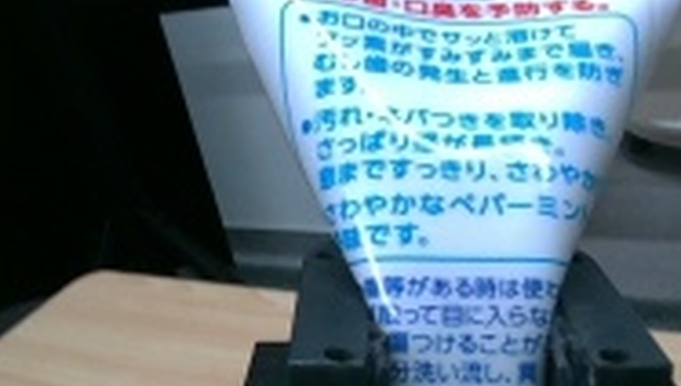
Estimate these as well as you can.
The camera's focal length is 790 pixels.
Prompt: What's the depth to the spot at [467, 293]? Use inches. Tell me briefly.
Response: About 3.5 inches from the camera.

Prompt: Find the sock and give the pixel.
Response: I don't see the sock anywhere in the frame.

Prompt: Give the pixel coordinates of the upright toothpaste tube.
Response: [449, 158]

